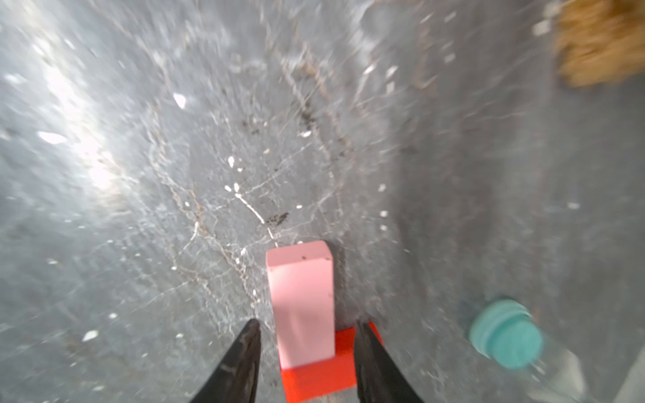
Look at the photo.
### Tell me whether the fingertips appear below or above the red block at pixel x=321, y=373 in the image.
Above.

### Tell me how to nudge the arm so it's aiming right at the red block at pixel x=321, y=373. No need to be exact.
0.01 m right and 0.05 m down.

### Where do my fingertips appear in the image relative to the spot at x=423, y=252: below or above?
Below.

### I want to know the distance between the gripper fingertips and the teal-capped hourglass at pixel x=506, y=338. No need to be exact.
0.14 m.

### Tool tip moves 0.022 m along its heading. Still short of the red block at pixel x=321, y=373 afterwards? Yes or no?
No.

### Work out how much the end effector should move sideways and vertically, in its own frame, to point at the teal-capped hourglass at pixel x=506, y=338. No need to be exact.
0.13 m right and 0.05 m down.

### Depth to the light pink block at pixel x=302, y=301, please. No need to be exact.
0.11 m.

